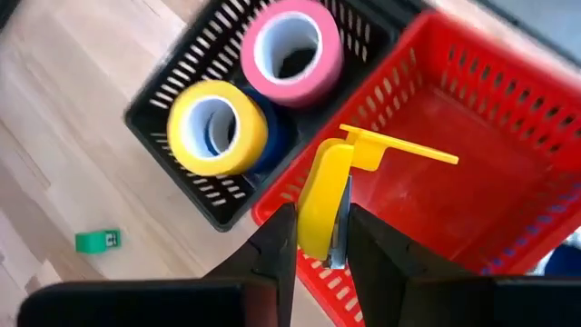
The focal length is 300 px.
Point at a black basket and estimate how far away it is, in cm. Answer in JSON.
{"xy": [204, 54], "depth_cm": 20.8}
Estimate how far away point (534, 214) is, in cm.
14.6
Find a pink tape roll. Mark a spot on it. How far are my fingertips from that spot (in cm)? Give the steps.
Where the fingertips would meet: at (324, 213), depth ≈ 10.9 cm
Pink tape roll: at (293, 26), depth ≈ 18.2 cm
Forward = object depth - fingertip depth = 18.2 - 10.9 = 7.3 cm
Right of the fingertips ≈ -1.2 cm
Down from the fingertips ≈ -10.3 cm
Total distance = √(forward² + right² + down²) = √(7.3² + (-1.2)² + (-10.3)²) = 12.7 cm
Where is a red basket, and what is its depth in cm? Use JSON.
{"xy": [455, 96], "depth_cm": 18.6}
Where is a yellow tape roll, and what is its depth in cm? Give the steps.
Pixel: (211, 100)
Edge pixels: (167, 128), (267, 128)
Size in pixels = 267 - 167 = 100 px
True size ≈ 6.6 cm
Distance = focal length · true size / size in pixels = 300 · 6.6 / 100 = 19.8 cm
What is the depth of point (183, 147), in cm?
19.0
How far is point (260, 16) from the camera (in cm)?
17.8
